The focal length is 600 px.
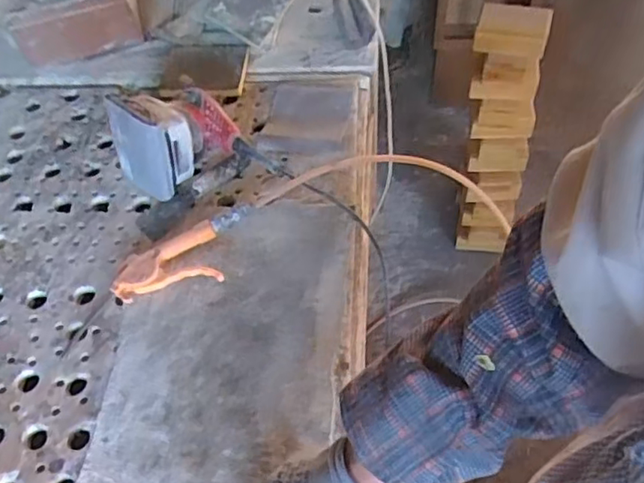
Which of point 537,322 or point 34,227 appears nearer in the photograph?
point 537,322

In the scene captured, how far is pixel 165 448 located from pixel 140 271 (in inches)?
8.26

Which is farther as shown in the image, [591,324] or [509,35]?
[509,35]

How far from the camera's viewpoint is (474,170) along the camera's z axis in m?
1.285

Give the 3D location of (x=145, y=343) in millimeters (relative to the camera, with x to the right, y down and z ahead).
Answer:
(-197, 115, 655)

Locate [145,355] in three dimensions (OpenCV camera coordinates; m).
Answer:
(-0.195, 0.128, 0.646)

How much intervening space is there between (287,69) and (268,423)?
53.7 cm

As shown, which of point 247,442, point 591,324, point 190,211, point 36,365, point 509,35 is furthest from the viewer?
point 509,35

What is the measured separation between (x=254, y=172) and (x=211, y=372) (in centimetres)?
28.3

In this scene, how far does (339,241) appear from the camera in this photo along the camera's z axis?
72.3cm

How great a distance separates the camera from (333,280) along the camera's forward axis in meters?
0.678

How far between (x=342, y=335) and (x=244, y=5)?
53.6 cm

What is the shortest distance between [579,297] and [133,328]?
0.508 metres

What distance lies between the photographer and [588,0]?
1.764 m

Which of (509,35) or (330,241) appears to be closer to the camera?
(330,241)

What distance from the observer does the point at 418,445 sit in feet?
1.310

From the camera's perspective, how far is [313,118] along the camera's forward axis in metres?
0.837

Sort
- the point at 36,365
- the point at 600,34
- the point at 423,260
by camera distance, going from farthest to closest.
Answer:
1. the point at 600,34
2. the point at 423,260
3. the point at 36,365

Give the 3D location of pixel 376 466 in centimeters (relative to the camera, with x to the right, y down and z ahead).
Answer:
(3.9, 16.1, 40.9)

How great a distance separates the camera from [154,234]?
0.744 m

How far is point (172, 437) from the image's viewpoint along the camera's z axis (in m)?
0.591

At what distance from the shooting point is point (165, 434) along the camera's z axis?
1.948ft

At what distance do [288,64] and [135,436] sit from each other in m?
0.572
